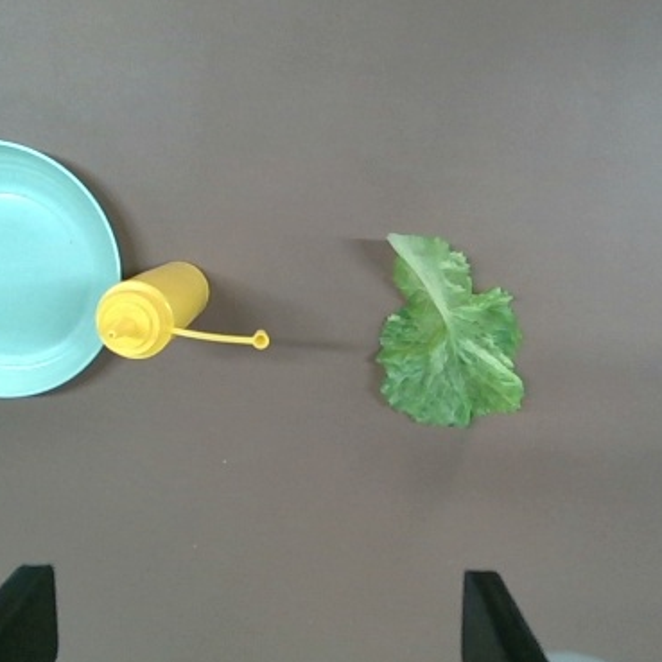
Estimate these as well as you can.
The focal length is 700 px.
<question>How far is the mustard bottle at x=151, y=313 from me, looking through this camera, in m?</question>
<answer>0.410m</answer>
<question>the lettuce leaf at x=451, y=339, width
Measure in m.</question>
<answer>0.108m</answer>
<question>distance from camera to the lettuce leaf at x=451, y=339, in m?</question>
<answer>0.536m</answer>
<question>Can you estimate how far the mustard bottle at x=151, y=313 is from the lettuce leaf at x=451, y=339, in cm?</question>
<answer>23.9cm</answer>
